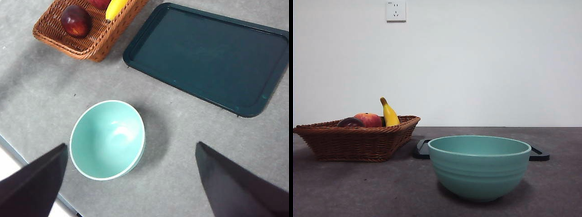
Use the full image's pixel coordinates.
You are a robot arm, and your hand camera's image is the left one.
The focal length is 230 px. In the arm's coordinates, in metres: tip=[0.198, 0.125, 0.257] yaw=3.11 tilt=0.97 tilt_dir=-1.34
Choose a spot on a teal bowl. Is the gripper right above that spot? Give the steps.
Teal bowl: pixel (107, 140)
Spot straight below the gripper: (191, 201)
Gap right in the picture ≈ -0.125 m
Gap up in the picture ≈ 0.097 m
Picture right, in the arm's axes = (cos(yaw), sin(yaw)) = (cos(3.11), sin(3.11)) = (-1.000, 0.032)
Picture up, in the arm's axes = (-sin(yaw), cos(yaw)) = (-0.032, -1.000)
Move = gap right * picture right + gap up * picture up = -0.125 * (-1.000, 0.032) + 0.097 * (-0.032, -1.000) = (0.122, -0.101) m
New position = tip + move = (0.198, 0.125) + (0.122, -0.101) = (0.320, 0.024) m
Length of the move = sqrt(0.122^2 + (-0.101)^2) = 0.158 m
Lined up (within 0.02 m)? 0.158 >= 0.02, so no
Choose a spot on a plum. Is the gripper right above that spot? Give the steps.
Plum: pixel (75, 21)
Spot straight below the gripper: (191, 201)
Gap right in the picture ≈ -0.185 m
Gap up in the picture ≈ 0.341 m
Picture right, in the arm's axes = (cos(yaw), sin(yaw)) = (cos(3.11), sin(3.11)) = (-1.000, 0.032)
Picture up, in the arm's axes = (-sin(yaw), cos(yaw)) = (-0.032, -1.000)
Move = gap right * picture right + gap up * picture up = -0.185 * (-1.000, 0.032) + 0.341 * (-0.032, -1.000) = (0.174, -0.347) m
New position = tip + move = (0.198, 0.125) + (0.174, -0.347) = (0.372, -0.222) m
Length of the move = sqrt(0.174^2 + (-0.347)^2) = 0.388 m
Lined up (within 0.02 m)? 0.388 >= 0.02, so no
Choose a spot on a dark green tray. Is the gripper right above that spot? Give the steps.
Dark green tray: pixel (208, 56)
Spot straight below the gripper: (191, 201)
Gap right in the picture ≈ 0.060 m
Gap up in the picture ≈ 0.227 m
Picture right, in the arm's axes = (cos(yaw), sin(yaw)) = (cos(3.11), sin(3.11)) = (-1.000, 0.032)
Picture up, in the arm's axes = (-sin(yaw), cos(yaw)) = (-0.032, -1.000)
Move = gap right * picture right + gap up * picture up = 0.060 * (-1.000, 0.032) + 0.227 * (-0.032, -1.000) = (-0.067, -0.225) m
New position = tip + move = (0.198, 0.125) + (-0.067, -0.225) = (0.131, -0.100) m
Length of the move = sqrt((-0.067)^2 + (-0.225)^2) = 0.235 m
Lined up (within 0.02 m)? 0.235 >= 0.02, so no
